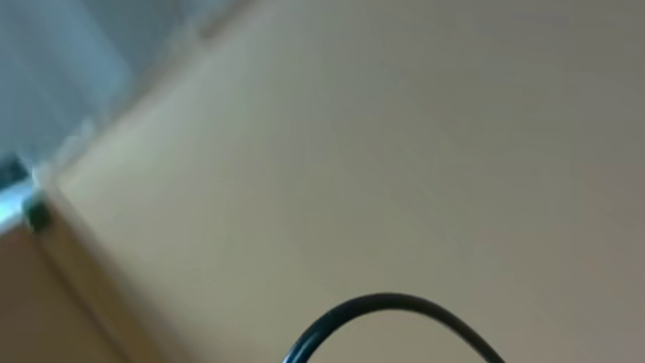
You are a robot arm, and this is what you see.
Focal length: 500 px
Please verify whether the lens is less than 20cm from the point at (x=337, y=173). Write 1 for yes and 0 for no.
0
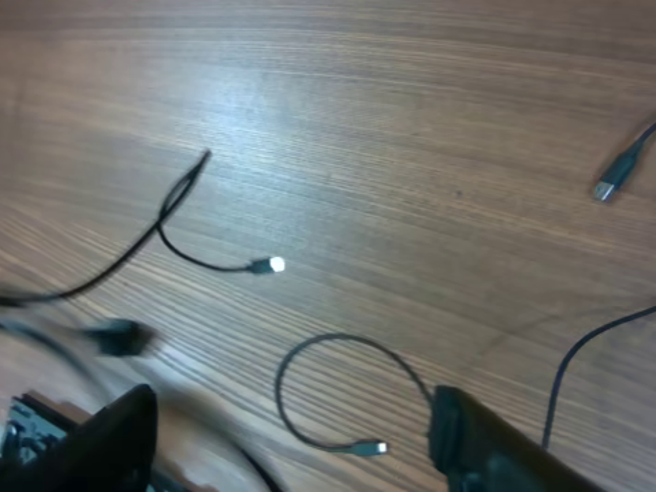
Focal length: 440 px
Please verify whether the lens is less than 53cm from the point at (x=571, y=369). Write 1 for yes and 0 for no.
1
